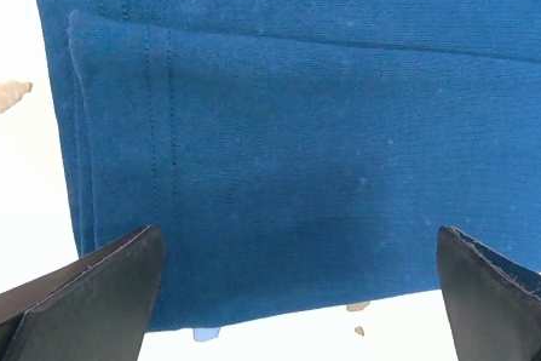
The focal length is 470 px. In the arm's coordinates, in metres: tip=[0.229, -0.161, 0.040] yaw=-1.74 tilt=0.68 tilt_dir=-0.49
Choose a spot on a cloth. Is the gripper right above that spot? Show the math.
Cloth: at (317, 64)
Where the gripper would land: (282, 210)
Gap right in the picture ≈ 0.012 m
Gap up in the picture ≈ 0.053 m
Picture right, in the arm's axes = (cos(yaw), sin(yaw)) = (cos(-1.74), sin(-1.74)) = (-0.168, -0.986)
Picture up, in the arm's axes = (-sin(yaw), cos(yaw)) = (0.986, -0.168)
Move = gap right × picture right + gap up × picture up = 0.012 × (-0.168, -0.986) + 0.053 × (0.986, -0.168) = (0.050, -0.021) m
Goal = tip + move = (0.229, -0.161) + (0.050, -0.021) = (0.279, -0.182) m
Distance to move = √(0.050² + (-0.021)²) = 0.054 m
Lined up (within 0.02 m)? 0.054 ≥ 0.02, so no
